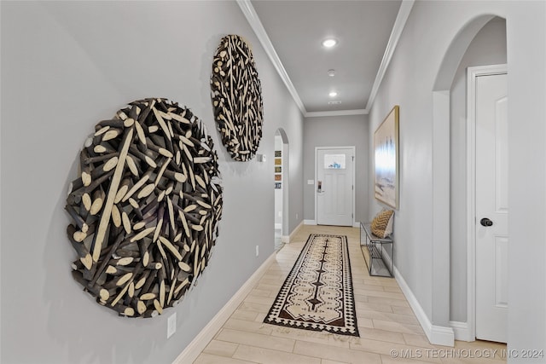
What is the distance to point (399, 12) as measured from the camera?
8.30ft

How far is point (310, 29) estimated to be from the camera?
2861 mm

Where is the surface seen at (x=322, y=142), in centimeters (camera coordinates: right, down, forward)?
(122, -97, 646)

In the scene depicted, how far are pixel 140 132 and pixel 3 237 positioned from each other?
1.87 ft

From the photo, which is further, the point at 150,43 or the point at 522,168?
the point at 150,43

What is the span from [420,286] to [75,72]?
2641 millimetres

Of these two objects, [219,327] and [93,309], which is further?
[219,327]

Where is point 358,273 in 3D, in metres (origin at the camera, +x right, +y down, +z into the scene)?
(1.07, 1.14, 3.25)

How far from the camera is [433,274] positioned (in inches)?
75.2

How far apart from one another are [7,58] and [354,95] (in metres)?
5.16

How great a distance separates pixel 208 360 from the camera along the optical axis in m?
1.69

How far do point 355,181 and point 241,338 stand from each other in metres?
5.04

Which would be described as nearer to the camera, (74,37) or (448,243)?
(74,37)

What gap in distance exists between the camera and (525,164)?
0.90 m

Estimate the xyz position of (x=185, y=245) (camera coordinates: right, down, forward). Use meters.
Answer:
(-0.47, 0.34, 1.39)

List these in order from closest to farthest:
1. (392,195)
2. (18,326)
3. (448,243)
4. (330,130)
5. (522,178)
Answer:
(18,326) → (522,178) → (448,243) → (392,195) → (330,130)

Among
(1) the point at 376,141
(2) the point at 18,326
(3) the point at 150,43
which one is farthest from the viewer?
(1) the point at 376,141

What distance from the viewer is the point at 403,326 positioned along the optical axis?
2.09 metres

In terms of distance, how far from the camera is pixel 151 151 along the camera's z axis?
119cm

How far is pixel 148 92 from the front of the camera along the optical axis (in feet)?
4.25

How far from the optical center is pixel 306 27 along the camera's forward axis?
9.28ft

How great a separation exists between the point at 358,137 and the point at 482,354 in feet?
16.6

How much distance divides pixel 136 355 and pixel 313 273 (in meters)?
2.33
